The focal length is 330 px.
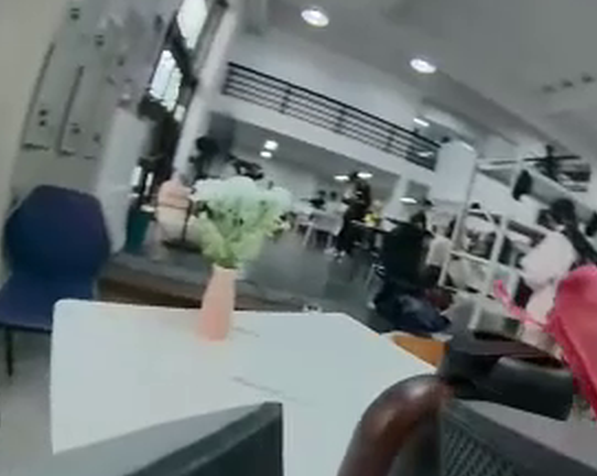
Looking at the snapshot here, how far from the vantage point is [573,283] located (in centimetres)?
22.7

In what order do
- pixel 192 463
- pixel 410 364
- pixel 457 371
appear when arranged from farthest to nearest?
pixel 410 364 → pixel 457 371 → pixel 192 463

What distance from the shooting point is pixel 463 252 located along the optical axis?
2.74m

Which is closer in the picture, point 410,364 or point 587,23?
point 410,364

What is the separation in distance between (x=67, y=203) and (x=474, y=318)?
2.75 meters

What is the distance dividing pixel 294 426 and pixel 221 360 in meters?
0.17

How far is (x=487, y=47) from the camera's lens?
2.47 meters

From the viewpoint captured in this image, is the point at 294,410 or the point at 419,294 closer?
the point at 294,410

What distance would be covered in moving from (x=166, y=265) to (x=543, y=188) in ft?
10.69

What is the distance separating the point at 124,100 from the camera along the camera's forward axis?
203.2 cm

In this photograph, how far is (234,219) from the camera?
589 millimetres

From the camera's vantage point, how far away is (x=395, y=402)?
152mm

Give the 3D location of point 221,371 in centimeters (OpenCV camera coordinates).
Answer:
(-12.1, 20.1, 48.9)

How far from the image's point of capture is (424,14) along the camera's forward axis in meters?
2.39

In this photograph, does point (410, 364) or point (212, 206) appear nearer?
point (212, 206)

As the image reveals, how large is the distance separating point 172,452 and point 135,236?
3262mm

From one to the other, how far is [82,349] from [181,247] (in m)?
3.12

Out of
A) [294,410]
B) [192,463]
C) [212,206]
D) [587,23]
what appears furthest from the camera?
[587,23]

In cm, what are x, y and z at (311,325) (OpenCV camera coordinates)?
(2.9, 21.2, 79.7)

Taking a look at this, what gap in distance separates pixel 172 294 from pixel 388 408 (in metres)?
2.56

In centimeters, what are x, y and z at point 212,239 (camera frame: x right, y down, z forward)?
(-14.7, 0.2, 57.3)

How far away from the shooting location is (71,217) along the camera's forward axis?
51.38 inches

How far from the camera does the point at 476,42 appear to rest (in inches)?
97.71
